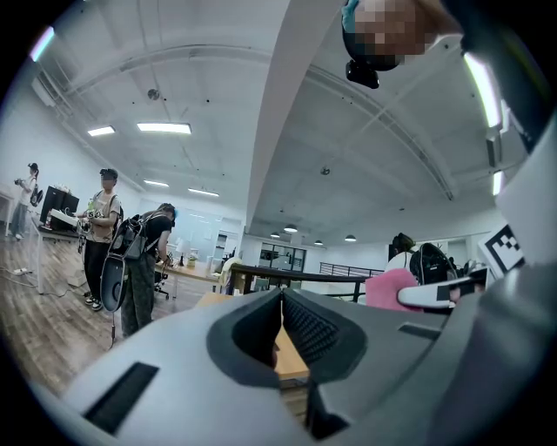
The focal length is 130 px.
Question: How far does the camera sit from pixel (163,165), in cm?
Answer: approx. 374.1 cm

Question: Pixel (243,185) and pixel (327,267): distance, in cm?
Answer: approx. 531.6 cm

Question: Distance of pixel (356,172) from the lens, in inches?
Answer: approx. 113.5 in

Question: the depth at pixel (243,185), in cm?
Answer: approx. 474.2 cm

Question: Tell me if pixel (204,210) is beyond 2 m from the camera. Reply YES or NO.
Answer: YES

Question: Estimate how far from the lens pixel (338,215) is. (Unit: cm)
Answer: approx. 514.1 cm

